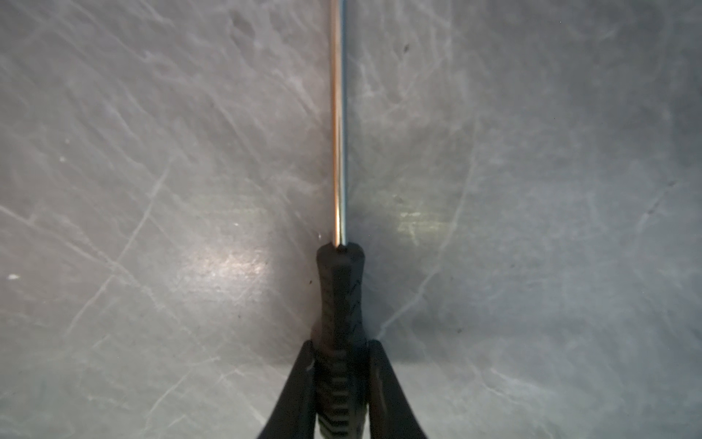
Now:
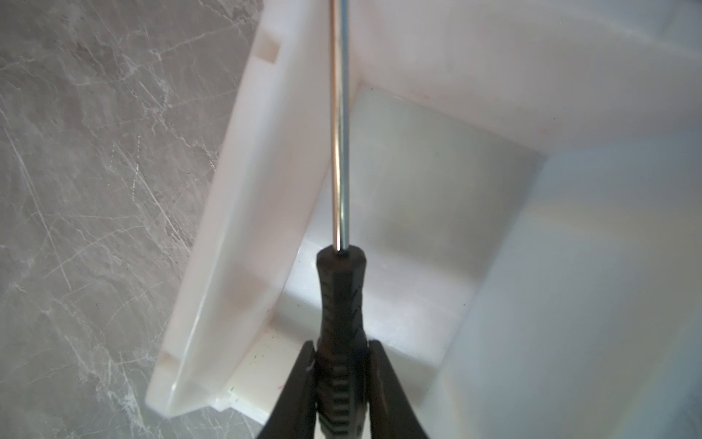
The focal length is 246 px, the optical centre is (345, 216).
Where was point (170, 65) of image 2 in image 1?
out of view
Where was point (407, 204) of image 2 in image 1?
out of view
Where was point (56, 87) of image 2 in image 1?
out of view
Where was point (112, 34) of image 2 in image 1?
out of view
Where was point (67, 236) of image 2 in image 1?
out of view
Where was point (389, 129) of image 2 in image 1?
out of view
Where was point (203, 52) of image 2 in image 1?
out of view
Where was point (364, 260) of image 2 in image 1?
moved
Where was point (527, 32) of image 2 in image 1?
out of view
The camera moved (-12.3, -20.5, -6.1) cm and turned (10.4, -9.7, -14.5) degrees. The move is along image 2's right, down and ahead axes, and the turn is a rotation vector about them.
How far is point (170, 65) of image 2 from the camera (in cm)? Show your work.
In image 1: out of view, so can't triangulate
Depth by eye ≈ 15.6 cm
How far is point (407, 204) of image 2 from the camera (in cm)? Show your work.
In image 1: out of view, so can't triangulate
Depth by eye ≈ 13.4 cm
